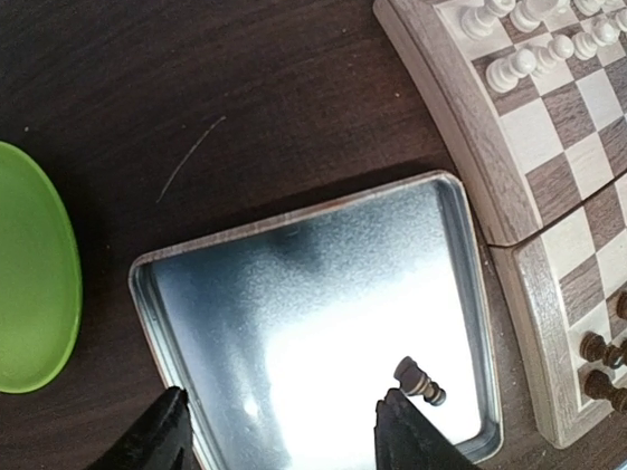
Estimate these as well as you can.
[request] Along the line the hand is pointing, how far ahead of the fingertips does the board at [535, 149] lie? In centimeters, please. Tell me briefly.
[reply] Something like 9.0 cm.
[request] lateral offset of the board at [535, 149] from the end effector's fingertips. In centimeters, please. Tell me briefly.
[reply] 12.3 cm right, roughly.
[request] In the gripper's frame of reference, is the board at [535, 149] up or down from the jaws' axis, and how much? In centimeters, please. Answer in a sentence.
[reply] Move 5.2 cm up.
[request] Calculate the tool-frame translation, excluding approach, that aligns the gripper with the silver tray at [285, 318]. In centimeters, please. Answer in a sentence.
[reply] Move 0.1 cm right and 3.6 cm down.
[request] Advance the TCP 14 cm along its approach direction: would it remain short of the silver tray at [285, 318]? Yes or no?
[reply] no
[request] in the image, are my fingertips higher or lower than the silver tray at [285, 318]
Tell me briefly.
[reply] In the image, the fingertips appear lower than the silver tray at [285, 318].
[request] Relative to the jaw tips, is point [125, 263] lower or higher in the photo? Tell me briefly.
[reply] Point [125, 263] is higher in the photo.
